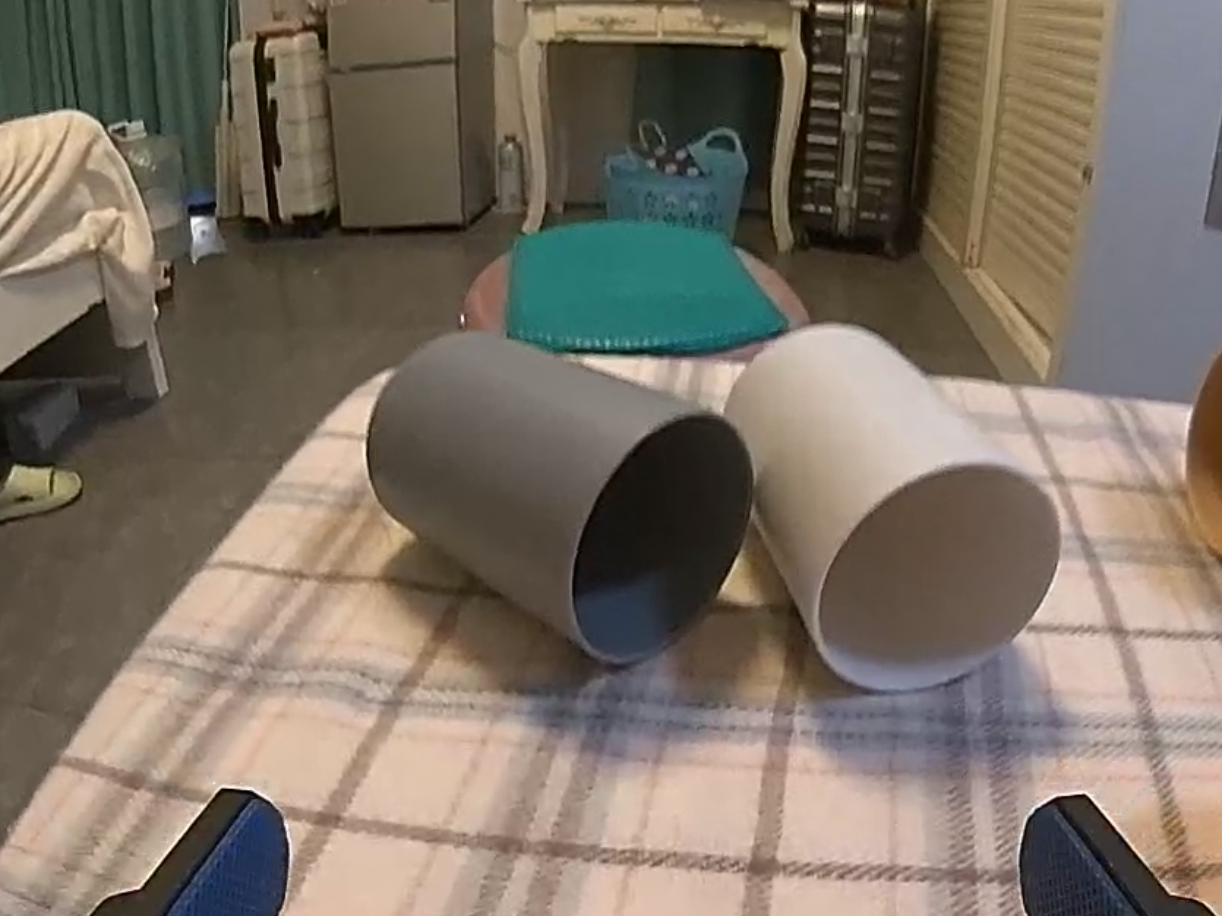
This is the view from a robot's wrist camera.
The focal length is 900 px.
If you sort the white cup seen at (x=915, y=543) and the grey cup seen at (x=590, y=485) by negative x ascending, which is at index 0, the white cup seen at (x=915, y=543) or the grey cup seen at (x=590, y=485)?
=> the white cup
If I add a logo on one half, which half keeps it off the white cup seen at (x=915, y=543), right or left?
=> left
